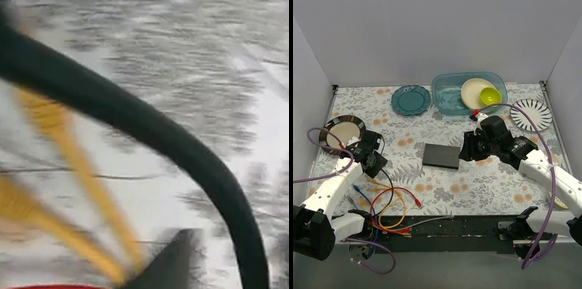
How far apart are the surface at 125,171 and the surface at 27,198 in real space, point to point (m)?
Roughly 0.036 metres
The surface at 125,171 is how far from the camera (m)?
Roughly 0.220 metres
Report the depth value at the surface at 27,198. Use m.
Roughly 0.220 metres
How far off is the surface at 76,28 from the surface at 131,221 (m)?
Roughly 0.075 metres
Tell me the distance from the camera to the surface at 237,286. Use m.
Roughly 0.244 metres
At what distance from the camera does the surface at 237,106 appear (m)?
Roughly 0.213 metres
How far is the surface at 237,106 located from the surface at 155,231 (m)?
Roughly 0.059 metres
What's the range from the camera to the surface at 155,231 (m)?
Roughly 0.230 metres
